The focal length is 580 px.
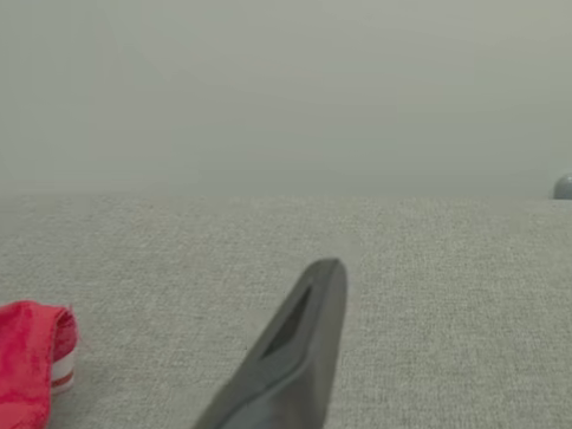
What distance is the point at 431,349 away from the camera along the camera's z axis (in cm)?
23.5

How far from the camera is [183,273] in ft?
1.022

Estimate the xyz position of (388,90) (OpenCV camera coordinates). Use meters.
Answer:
(0.109, -0.137, 0.640)

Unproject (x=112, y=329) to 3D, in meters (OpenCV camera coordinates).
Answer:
(-0.070, 0.049, 0.277)

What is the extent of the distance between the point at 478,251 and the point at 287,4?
0.407 m

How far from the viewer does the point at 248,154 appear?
719 mm

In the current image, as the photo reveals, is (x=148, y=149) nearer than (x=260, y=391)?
No

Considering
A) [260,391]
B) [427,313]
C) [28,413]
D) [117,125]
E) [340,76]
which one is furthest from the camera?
[117,125]

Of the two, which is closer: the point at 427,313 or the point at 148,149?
the point at 427,313

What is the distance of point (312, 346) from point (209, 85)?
62.5 cm

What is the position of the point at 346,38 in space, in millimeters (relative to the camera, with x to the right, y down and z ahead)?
(63, -185, 623)

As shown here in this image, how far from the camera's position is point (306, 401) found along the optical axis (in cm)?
8.3

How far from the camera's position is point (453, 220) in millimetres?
339

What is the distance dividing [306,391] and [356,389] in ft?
0.478

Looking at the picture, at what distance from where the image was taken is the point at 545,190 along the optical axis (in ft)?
2.159

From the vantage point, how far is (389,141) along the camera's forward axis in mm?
670

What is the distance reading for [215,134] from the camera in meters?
0.715

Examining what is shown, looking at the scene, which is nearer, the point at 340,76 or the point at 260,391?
the point at 260,391

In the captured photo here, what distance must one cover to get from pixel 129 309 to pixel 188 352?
47 mm

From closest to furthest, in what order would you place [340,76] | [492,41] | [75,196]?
[75,196]
[492,41]
[340,76]

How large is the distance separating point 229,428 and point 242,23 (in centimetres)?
60.9

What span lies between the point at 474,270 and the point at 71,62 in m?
0.557

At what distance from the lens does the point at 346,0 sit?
1.980ft
